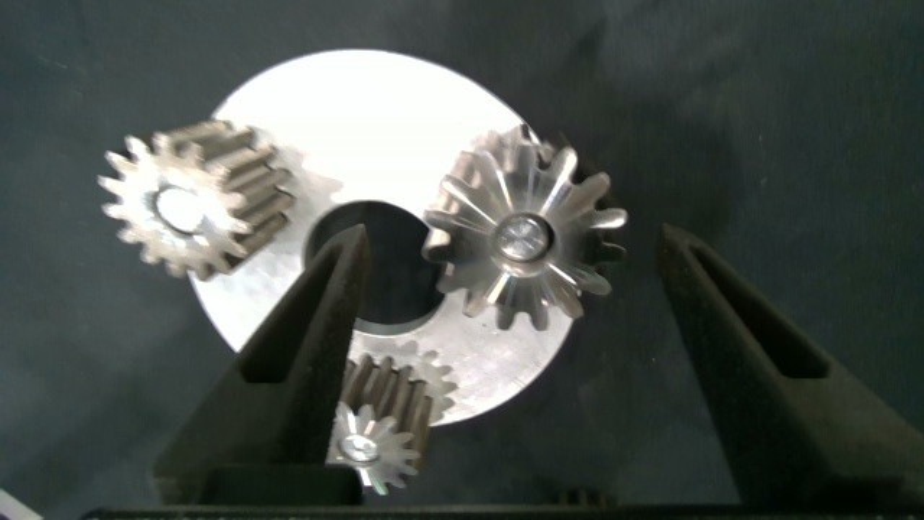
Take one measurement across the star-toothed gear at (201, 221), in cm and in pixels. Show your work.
Actual span ≈ 4.0 cm
Edge pixels: (183, 128), (212, 274)
Span in the image = √((212 − 183)² + (274 − 128)²) = 149 px
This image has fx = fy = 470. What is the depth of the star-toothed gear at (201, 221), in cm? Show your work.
Distance from the camera = focal length × actual span / span in the image = 470 × 4.0 / 149 = 12.6 cm
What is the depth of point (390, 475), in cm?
15.8
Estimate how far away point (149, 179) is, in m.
0.121
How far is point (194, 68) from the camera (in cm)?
14.3
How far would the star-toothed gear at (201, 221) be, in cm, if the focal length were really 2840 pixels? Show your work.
Distance from the camera = focal length × actual span / span in the image = 2840 × 4.0 / 149 = 76.2 cm
